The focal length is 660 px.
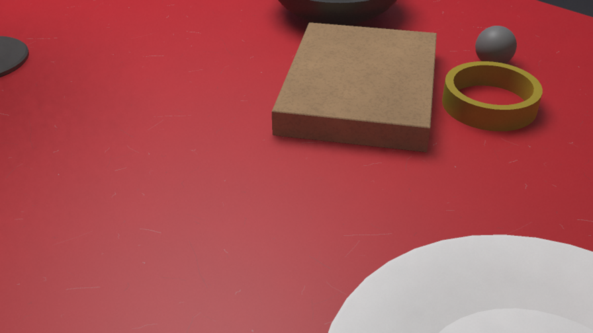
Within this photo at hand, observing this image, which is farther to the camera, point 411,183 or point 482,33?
point 482,33

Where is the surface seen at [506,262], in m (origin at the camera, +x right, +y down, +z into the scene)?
(0.148, 0.068, 0.463)

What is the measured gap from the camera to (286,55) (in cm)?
73.5

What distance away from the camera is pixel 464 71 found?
66.4 cm

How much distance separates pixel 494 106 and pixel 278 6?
1.135 feet

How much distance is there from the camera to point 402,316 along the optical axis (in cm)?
42.9

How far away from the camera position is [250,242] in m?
0.499

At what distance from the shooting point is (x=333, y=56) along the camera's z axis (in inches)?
26.60

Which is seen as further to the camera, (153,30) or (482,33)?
(153,30)

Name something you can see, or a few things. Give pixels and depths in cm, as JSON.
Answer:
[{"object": "box", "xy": [359, 88], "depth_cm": 62.5}, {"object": "ball", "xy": [496, 45], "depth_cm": 68.5}]

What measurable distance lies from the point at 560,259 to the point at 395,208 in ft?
0.425

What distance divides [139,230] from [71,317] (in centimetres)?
9.0

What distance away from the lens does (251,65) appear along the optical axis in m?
0.719

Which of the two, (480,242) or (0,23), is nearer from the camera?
(480,242)

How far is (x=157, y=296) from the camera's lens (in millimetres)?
457

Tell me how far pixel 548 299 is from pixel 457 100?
0.233m

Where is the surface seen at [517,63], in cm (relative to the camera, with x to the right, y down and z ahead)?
(24.3, -11.3, 71.9)

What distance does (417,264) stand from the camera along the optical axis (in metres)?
0.457
